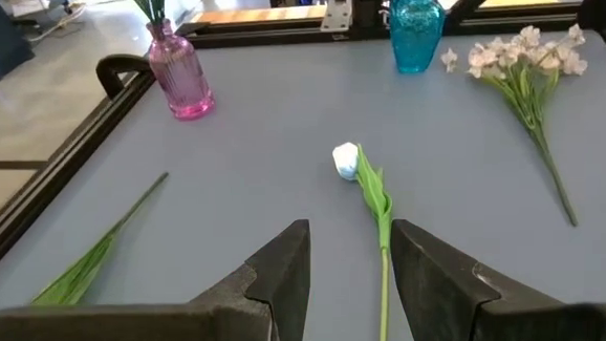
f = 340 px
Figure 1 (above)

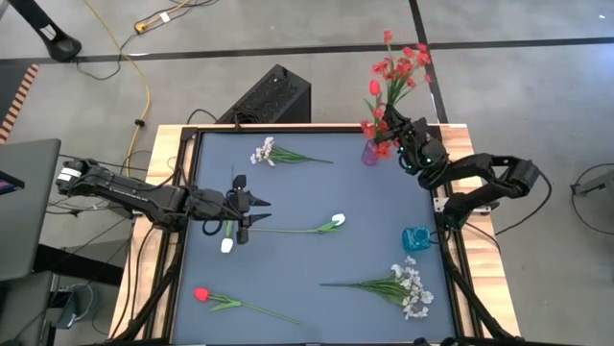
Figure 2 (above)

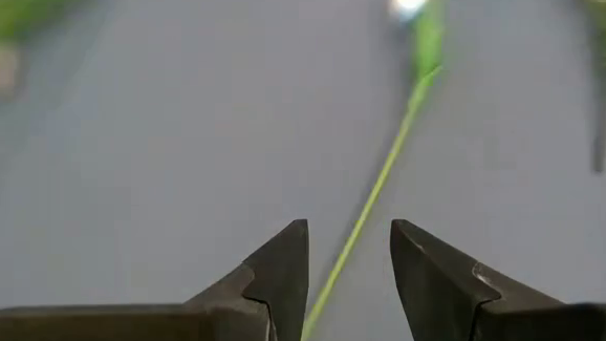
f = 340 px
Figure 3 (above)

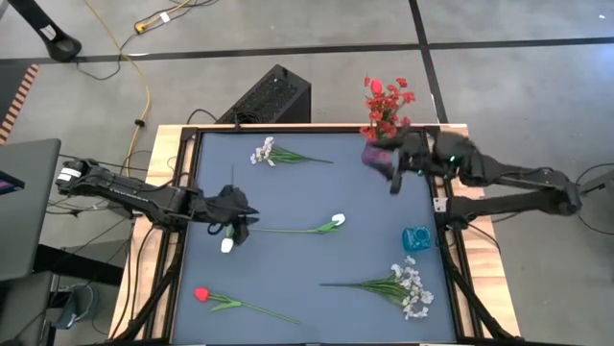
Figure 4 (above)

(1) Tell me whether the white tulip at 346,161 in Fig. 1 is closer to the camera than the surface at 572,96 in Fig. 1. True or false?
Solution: true
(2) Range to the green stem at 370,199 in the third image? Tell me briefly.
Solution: Somewhere near 0.233 meters.
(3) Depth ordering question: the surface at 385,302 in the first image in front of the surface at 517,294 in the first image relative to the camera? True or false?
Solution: false
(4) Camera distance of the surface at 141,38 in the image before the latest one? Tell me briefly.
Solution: 0.257 meters.
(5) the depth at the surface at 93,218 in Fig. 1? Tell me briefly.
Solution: Around 0.383 meters.
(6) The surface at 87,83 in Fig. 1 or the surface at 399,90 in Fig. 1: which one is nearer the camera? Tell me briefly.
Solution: The surface at 399,90 in Fig. 1 is closer to the camera.
